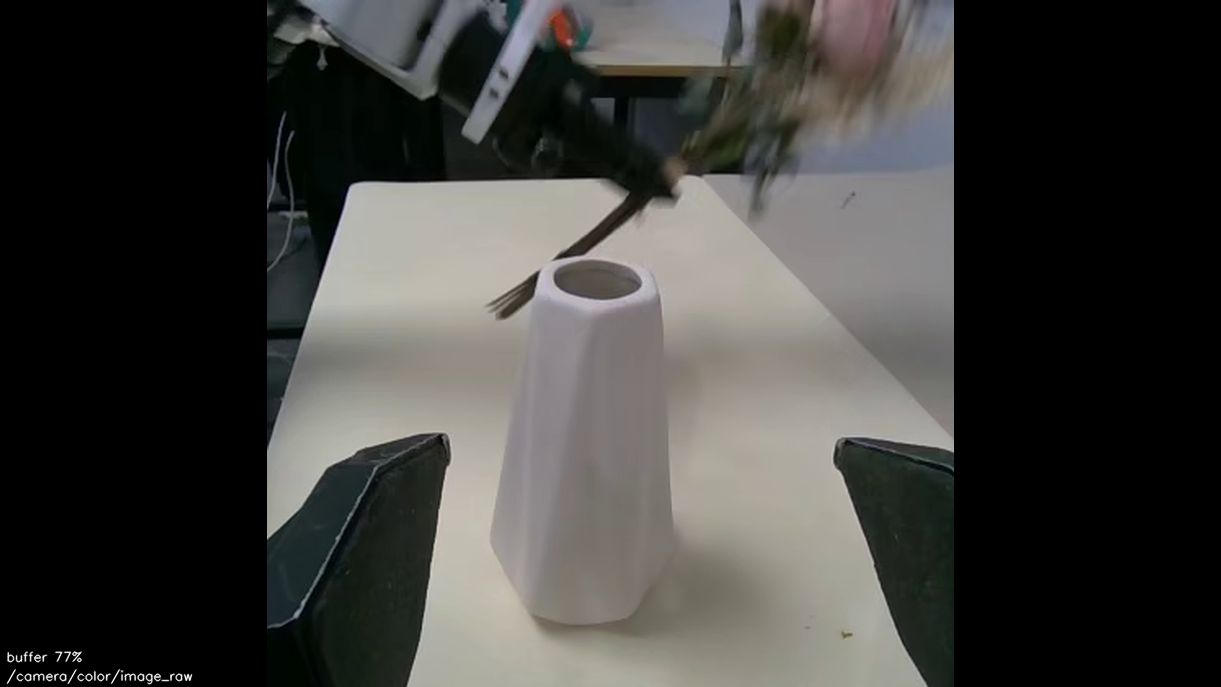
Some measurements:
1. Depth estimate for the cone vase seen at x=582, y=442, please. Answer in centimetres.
21.9 cm.
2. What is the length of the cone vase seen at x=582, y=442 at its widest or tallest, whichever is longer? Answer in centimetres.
Roughly 14.5 cm.
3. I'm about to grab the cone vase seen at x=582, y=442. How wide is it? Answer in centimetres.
6.0 cm wide.
